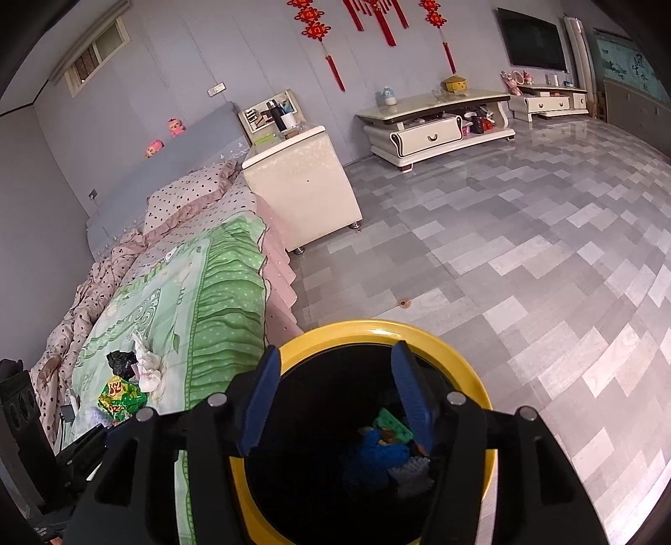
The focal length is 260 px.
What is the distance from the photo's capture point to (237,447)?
64 millimetres

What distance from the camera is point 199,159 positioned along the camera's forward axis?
1.644m

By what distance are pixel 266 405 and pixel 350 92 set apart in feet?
8.238

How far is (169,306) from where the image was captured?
0.568 m

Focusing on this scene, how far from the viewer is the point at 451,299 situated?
0.886m

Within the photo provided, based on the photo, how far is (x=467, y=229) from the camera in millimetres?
1108

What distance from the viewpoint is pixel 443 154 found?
1.796m

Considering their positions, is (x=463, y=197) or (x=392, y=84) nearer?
(x=463, y=197)

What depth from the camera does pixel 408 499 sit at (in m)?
0.290

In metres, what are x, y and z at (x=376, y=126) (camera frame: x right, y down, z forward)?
(0.345, -1.326, 1.837)

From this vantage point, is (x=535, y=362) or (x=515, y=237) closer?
(x=535, y=362)

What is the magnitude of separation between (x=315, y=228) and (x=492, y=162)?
1.394 meters

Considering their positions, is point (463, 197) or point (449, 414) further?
point (463, 197)

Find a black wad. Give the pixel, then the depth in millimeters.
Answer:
[122, 363], 458 millimeters

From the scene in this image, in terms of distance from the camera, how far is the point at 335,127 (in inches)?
80.37

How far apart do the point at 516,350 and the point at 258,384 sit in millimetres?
835

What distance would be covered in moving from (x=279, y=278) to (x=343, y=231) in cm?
67.7

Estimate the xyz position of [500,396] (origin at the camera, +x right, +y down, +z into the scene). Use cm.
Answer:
(47.7, 32.0, 58.1)
